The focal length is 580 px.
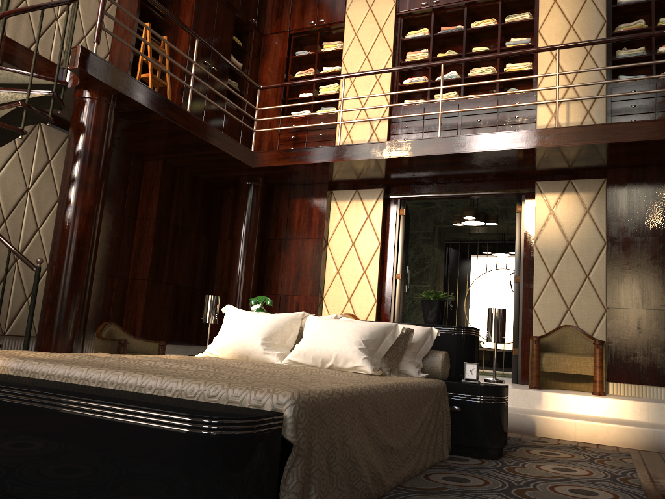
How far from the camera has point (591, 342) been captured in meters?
4.75

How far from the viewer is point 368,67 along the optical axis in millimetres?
6329

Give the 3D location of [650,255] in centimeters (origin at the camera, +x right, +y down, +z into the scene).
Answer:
(264, 5, 478)

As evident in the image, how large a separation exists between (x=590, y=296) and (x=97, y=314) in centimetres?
444

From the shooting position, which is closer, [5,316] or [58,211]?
[58,211]

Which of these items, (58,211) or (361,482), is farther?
(58,211)

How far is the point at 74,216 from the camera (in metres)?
4.04

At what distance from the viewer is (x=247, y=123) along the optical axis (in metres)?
6.85

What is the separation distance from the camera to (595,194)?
5128 mm

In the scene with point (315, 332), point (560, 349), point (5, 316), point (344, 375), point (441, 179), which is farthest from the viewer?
point (441, 179)

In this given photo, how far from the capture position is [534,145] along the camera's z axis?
4.70 metres

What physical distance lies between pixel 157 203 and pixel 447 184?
2916mm

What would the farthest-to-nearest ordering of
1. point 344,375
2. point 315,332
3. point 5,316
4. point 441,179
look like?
point 441,179 > point 5,316 > point 315,332 > point 344,375

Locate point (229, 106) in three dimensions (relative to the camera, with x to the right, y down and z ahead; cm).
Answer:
(-116, -161, 651)

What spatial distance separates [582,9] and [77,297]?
5118 mm

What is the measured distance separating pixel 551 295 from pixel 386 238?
1733mm

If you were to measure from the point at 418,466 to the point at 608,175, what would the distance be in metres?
3.70

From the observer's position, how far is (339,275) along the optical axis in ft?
19.8

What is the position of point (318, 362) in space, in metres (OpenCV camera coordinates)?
(-0.07, 0.53, 2.70)

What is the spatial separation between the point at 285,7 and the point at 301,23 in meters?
0.35

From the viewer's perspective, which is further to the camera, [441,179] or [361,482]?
[441,179]

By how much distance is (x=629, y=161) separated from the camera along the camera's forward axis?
4.82m

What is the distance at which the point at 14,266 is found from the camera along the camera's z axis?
4598 millimetres
